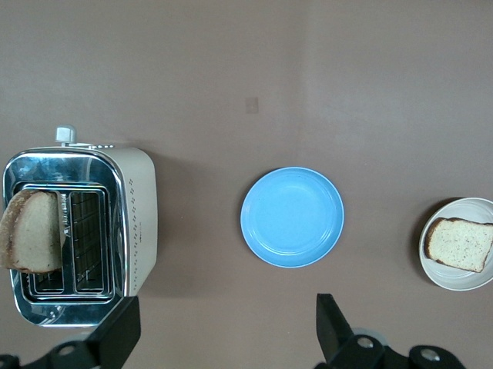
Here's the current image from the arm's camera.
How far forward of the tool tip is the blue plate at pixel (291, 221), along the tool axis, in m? 0.419 m.
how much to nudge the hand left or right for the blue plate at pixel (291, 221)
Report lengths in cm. Right: 9.3 cm.
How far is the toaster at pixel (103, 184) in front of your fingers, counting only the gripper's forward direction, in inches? 8.7 in.
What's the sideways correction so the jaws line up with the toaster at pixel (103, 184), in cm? Left: 17.6 cm.
